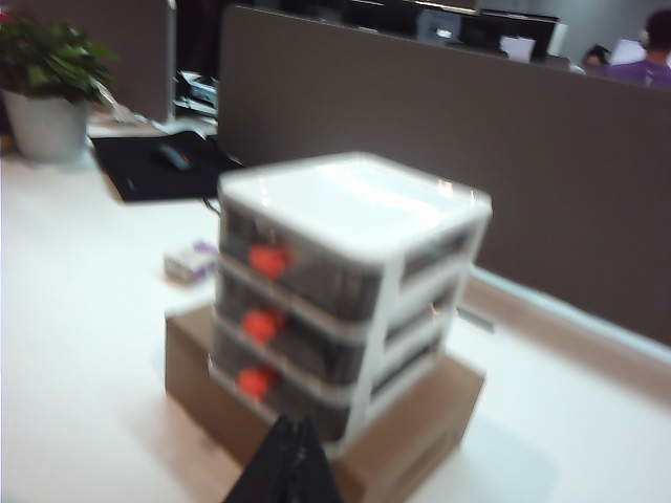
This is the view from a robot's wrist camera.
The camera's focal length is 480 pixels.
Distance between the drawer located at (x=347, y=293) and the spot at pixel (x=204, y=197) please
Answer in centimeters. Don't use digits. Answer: Seventy-two centimetres
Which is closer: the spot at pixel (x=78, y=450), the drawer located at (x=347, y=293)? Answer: The drawer located at (x=347, y=293)
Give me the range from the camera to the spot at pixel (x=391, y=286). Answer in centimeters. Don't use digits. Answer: Twenty-eight centimetres
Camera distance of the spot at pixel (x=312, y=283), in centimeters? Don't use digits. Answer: Twenty-seven centimetres
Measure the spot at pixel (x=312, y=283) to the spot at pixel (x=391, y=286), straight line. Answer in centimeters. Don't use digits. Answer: Five centimetres
